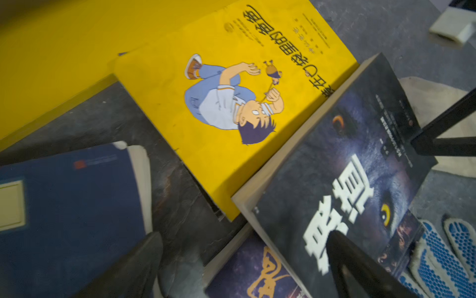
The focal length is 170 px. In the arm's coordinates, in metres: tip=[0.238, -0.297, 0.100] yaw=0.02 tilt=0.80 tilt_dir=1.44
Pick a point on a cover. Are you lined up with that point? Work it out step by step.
Cover: pixel (83, 226)
Going straight down, the gripper lands at: (226, 227)
Offset right in the image ≈ -0.108 m
Offset up in the image ≈ 0.006 m
Image right, in the arm's axes = (cos(yaw), sin(yaw)) = (cos(0.02), sin(0.02)) = (1.000, 0.020)
Image up, in the arm's axes = (-sin(yaw), cos(yaw)) = (-0.020, 1.000)
Move = offset right · image right + offset up · image up = -0.108 · (1.000, 0.020) + 0.006 · (-0.020, 1.000) = (-0.108, 0.004) m
Goal = tip + move = (0.238, -0.297) + (-0.108, 0.004) = (0.130, -0.293) m
Length of the move = √((-0.108)² + 0.004²) = 0.108 m
Lined up (within 0.02 m)? 0.108 ≥ 0.02, so no
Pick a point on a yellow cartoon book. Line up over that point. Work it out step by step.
Yellow cartoon book: pixel (228, 82)
Going straight down, the gripper lands at: (226, 227)
Offset right in the image ≈ -0.006 m
Offset up in the image ≈ 0.118 m
Image right, in the arm's axes = (cos(yaw), sin(yaw)) = (cos(0.02), sin(0.02)) = (1.000, 0.020)
Image up, in the arm's axes = (-sin(yaw), cos(yaw)) = (-0.020, 1.000)
Move = offset right · image right + offset up · image up = -0.006 · (1.000, 0.020) + 0.118 · (-0.020, 1.000) = (-0.008, 0.118) m
Goal = tip + move = (0.238, -0.297) + (-0.008, 0.118) = (0.230, -0.179) m
Length of the move = √((-0.008)² + 0.118²) = 0.118 m
Lined up to begin with (within 0.02 m)? 0.118 ≥ 0.02, so no
